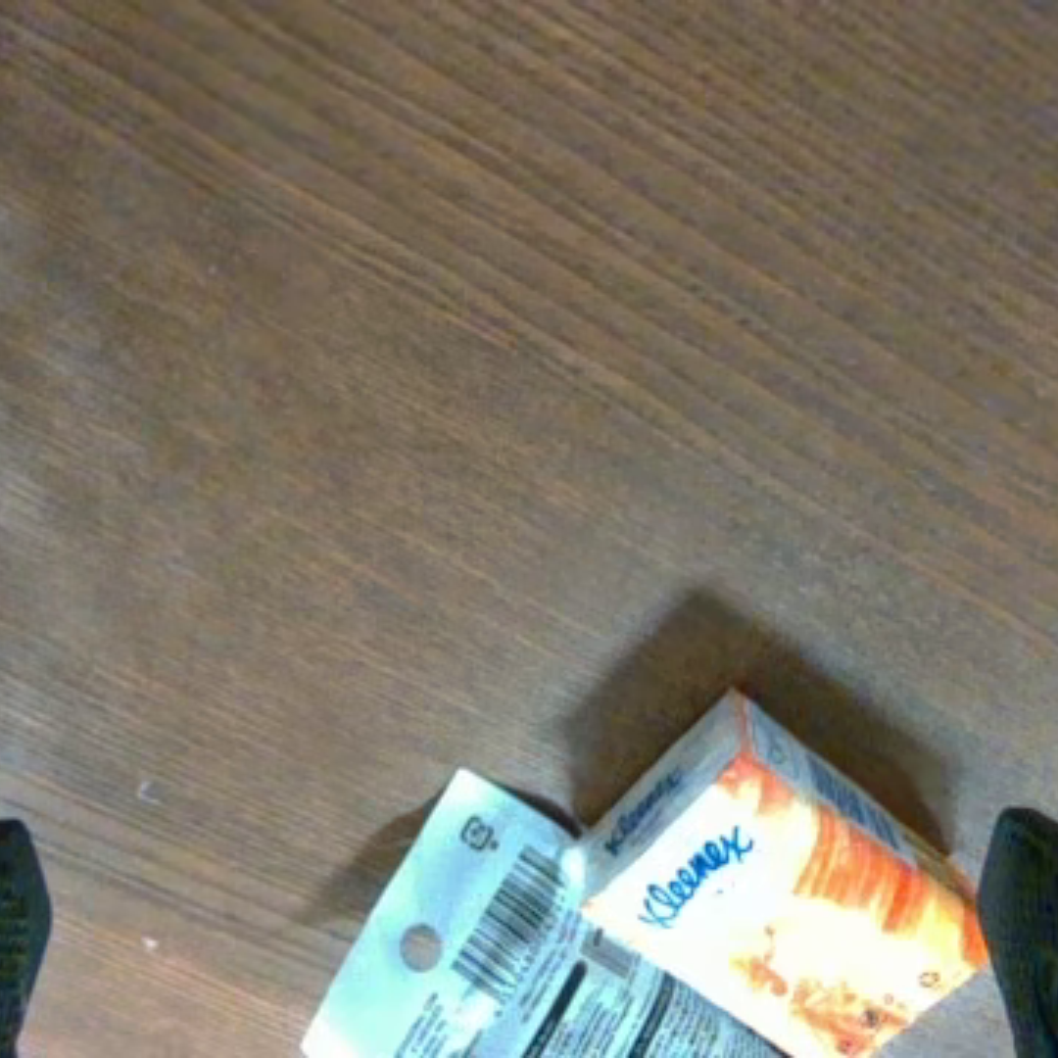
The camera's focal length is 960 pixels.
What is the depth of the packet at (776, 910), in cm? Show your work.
True size ≈ 5.4 cm
Endpoints: (707, 997), (868, 798)
Size in pixels = √((868 - 707)² + (997 - 798)²) = 256 px
Distance from the camera = focal length × true size / size in pixels = 960 × 5.4 / 256 = 20.2 cm
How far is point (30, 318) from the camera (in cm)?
18.9
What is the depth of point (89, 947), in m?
0.24
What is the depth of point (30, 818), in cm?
22.9
